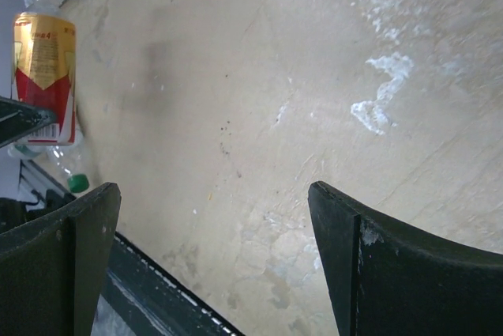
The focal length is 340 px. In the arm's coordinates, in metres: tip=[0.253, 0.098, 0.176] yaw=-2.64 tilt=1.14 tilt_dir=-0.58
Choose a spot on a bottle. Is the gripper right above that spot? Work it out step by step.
Bottle: pixel (44, 33)
Where the gripper would land: (367, 175)
Gap right in the picture ≈ -0.273 m
Gap up in the picture ≈ 0.149 m
Picture right, in the arm's axes = (cos(yaw), sin(yaw)) = (cos(-2.64), sin(-2.64)) = (-0.877, -0.481)
Picture up, in the arm's axes = (-sin(yaw), cos(yaw)) = (0.481, -0.877)
Move = gap right × picture right + gap up × picture up = -0.273 × (-0.877, -0.481) + 0.149 × (0.481, -0.877) = (0.311, 0.001) m
New position = tip + move = (0.253, 0.098) + (0.311, 0.001) = (0.564, 0.099) m
Length of the move = √(0.311² + 0.001²) = 0.311 m
Lined up (within 0.02 m)? 0.311 ≥ 0.02, so no
